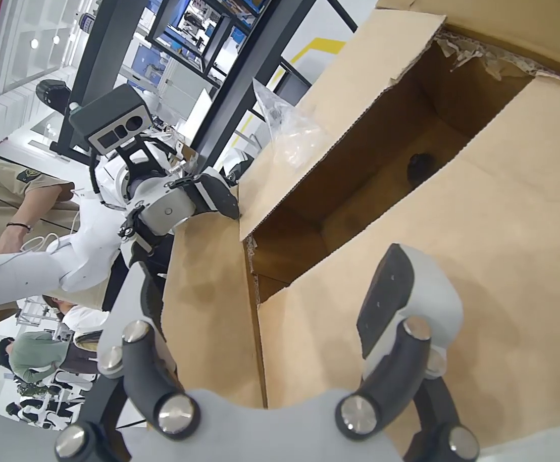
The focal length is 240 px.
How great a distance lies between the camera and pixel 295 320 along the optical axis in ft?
0.554

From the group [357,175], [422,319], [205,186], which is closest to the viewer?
[422,319]

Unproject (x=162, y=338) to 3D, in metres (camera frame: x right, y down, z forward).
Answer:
(-0.042, 0.038, 0.085)

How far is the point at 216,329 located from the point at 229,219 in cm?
12.6

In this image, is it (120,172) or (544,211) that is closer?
(544,211)

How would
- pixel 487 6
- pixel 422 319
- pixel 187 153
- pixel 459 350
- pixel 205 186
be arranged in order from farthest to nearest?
pixel 187 153 → pixel 205 186 → pixel 487 6 → pixel 459 350 → pixel 422 319

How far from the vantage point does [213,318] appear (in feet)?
0.728

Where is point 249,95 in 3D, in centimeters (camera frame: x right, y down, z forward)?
(-7.9, -34.7, 62.3)

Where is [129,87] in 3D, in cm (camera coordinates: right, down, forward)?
(-14.3, -13.5, 22.4)

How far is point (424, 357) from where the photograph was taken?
6.5cm

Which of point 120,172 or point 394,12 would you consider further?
point 120,172

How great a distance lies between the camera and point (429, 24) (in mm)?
152

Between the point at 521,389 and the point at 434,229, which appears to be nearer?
the point at 521,389

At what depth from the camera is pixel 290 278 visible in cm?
27.2

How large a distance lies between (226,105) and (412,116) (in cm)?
61.2

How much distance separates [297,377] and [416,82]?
323 millimetres

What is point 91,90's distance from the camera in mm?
542

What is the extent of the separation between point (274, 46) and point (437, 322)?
71.4 cm

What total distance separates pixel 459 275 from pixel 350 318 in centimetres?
6.0

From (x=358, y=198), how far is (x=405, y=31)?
0.221 m

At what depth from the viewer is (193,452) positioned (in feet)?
0.161

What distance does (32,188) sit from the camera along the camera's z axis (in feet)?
2.296

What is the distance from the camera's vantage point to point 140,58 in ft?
9.824
